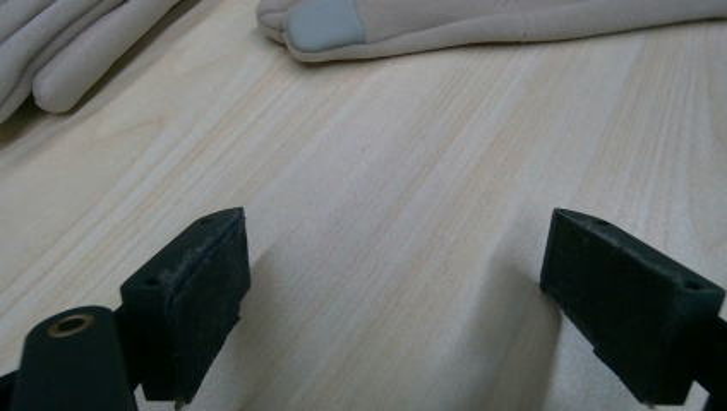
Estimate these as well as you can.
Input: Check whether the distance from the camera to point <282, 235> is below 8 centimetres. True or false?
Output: false
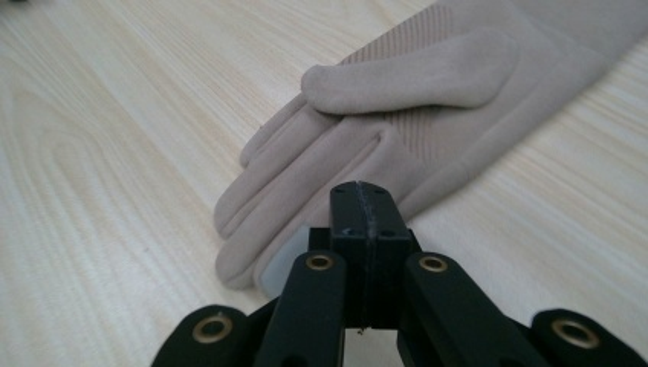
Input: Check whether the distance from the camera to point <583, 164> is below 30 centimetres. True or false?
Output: true
